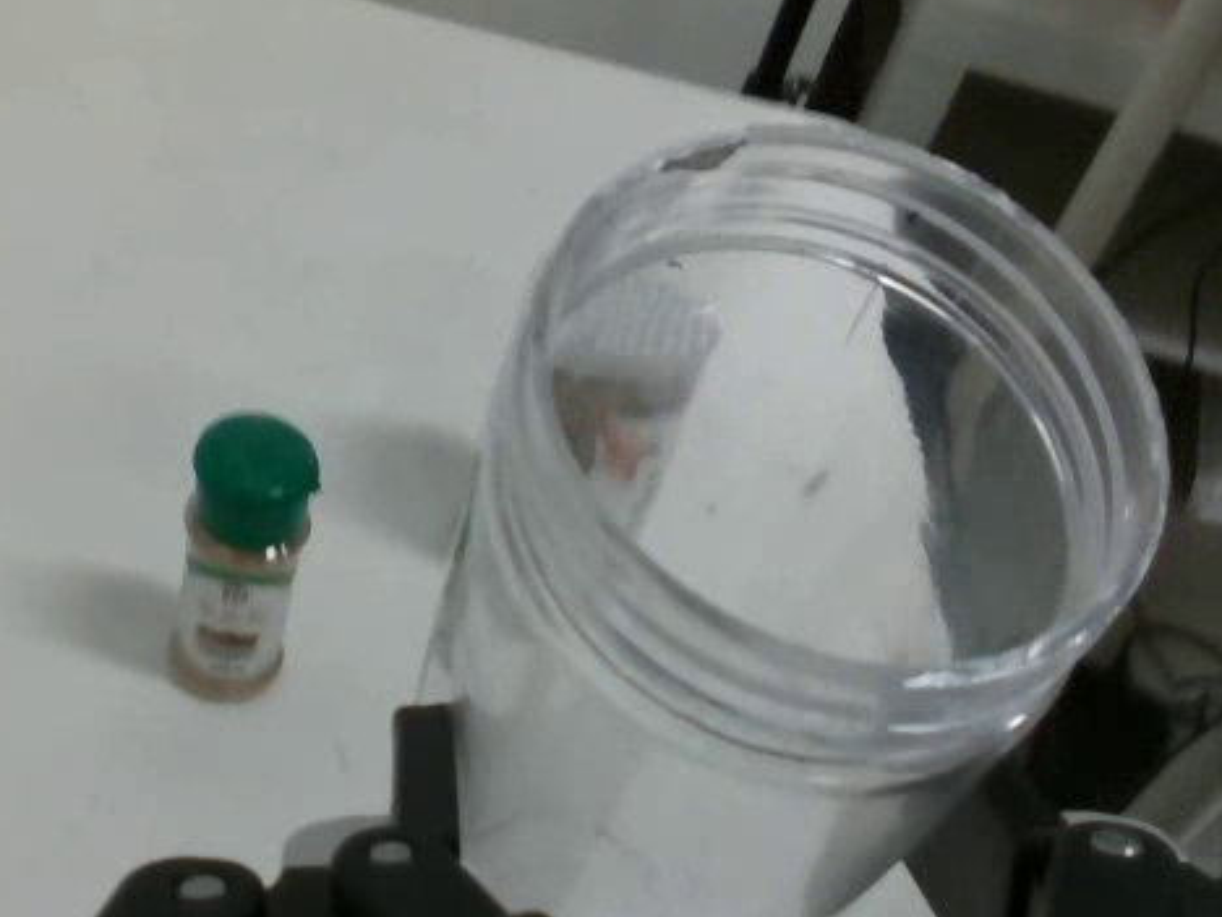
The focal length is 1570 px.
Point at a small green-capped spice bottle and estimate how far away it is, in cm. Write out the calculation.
Location: (257, 463)
Endpoints: (189, 550), (295, 564)
Size in pixels = sqrt((295 - 189)^2 + (564 - 550)^2) = 107 px
True size: about 3.1 cm
Distance from the camera = focal length * true size / size in pixels = 1570 * 3.1 / 107 = 45.5 cm
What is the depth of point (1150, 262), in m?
1.306
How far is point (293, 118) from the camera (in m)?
0.727
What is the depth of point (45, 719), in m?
0.499
